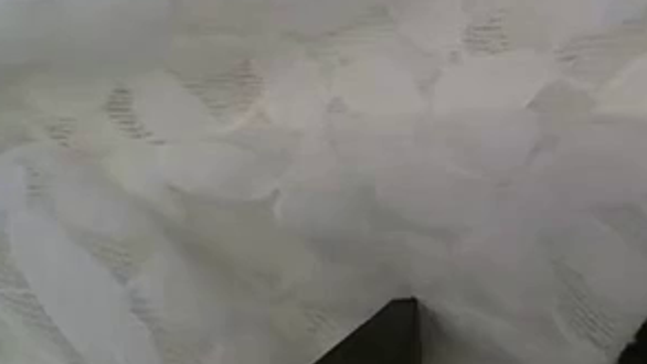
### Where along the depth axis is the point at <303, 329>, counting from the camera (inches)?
Approximately 5.2 inches.

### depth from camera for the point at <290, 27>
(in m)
Approximately 0.129 meters.

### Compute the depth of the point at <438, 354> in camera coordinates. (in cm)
Approximately 12.1 centimeters.

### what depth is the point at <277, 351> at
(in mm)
Approximately 133 millimeters.

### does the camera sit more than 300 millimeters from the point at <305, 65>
No.

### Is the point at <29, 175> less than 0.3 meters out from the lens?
Yes.

